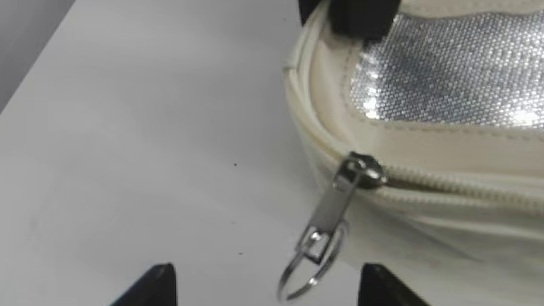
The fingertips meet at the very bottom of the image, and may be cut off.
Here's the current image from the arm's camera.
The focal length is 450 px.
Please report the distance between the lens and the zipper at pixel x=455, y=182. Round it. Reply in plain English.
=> About 10 centimeters from the camera.
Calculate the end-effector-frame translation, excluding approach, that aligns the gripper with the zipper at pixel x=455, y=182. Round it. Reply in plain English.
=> 4 centimeters to the right and 4 centimeters up, roughly.
